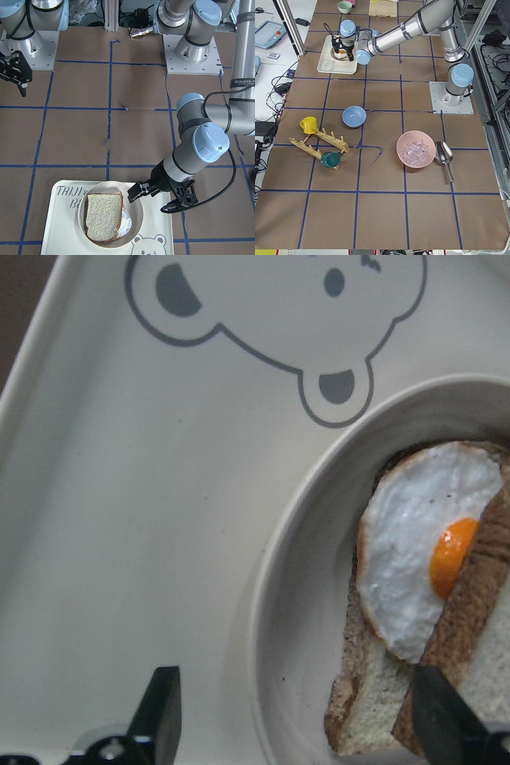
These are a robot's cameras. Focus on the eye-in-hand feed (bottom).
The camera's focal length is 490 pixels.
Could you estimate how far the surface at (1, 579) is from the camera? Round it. Around 0.18 m.
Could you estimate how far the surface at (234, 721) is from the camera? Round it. Around 0.23 m.
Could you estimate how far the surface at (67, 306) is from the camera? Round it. Around 0.18 m.
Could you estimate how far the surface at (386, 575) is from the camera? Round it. Around 0.22 m.
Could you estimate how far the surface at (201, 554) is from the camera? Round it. Around 0.22 m.
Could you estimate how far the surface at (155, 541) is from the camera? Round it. Around 0.21 m.
